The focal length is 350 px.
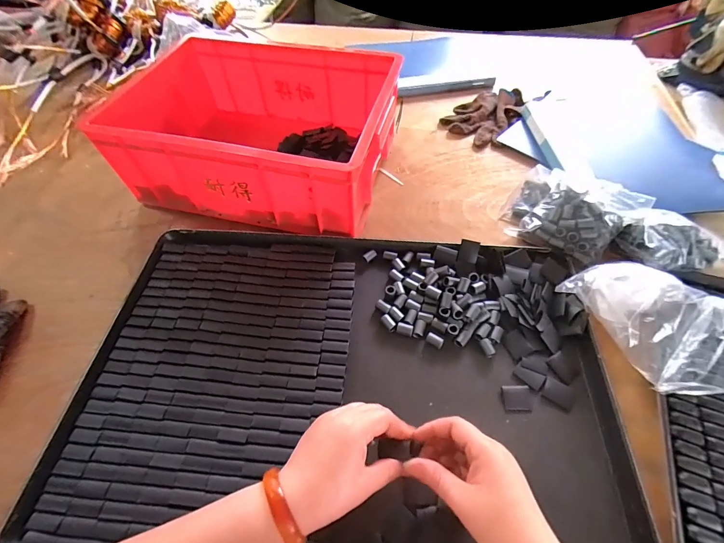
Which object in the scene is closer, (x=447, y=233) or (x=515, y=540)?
(x=515, y=540)

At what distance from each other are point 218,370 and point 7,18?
1.436 metres

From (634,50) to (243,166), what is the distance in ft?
3.503

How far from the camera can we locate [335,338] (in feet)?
1.418

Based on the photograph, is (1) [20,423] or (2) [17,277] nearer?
(1) [20,423]

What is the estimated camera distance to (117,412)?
0.381m

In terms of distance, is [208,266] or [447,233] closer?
[208,266]

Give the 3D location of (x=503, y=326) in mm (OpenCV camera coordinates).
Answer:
(180, 70, 442)

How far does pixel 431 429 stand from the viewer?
1.046ft

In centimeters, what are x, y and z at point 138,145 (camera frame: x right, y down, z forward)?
(-30.8, -17.4, 48.0)

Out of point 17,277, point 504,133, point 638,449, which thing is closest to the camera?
point 638,449

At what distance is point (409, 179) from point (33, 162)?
688mm

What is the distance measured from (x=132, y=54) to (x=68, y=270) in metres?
0.693

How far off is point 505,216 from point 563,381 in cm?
27.0

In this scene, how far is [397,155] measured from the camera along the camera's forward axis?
2.169ft

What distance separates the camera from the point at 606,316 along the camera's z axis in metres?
0.423

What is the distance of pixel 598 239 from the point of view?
0.468m

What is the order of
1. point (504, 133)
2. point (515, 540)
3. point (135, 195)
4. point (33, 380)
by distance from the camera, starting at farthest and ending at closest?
1. point (504, 133)
2. point (135, 195)
3. point (33, 380)
4. point (515, 540)

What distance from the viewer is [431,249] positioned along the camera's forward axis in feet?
1.656

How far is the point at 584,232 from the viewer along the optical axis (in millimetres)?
472

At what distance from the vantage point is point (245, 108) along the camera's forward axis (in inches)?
28.07

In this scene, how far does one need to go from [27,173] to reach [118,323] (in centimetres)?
44.9

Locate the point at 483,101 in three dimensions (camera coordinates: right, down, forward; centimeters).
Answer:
(25.1, -35.1, 71.9)
